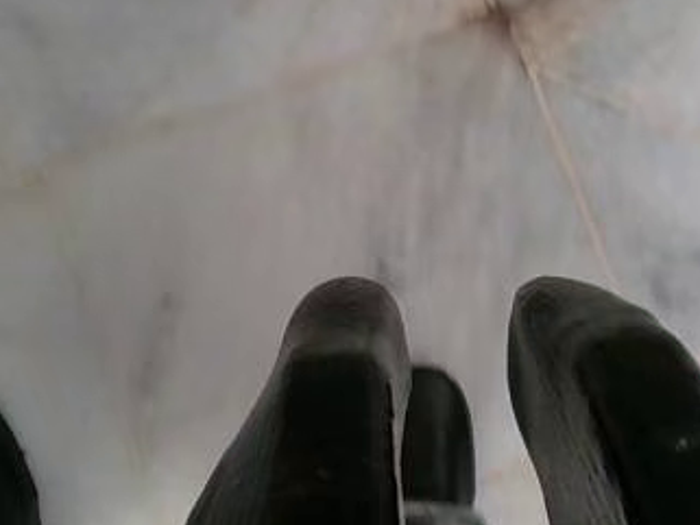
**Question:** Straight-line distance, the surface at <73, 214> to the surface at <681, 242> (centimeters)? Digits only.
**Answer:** 45.5

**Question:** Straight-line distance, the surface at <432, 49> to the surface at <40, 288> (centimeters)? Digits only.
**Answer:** 34.7

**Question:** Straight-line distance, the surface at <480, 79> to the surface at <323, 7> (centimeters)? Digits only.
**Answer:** 13.0

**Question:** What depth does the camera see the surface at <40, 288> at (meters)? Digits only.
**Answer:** 0.668

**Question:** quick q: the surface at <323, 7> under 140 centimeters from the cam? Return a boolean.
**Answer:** True

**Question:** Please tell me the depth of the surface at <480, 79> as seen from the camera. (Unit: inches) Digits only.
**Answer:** 25.8

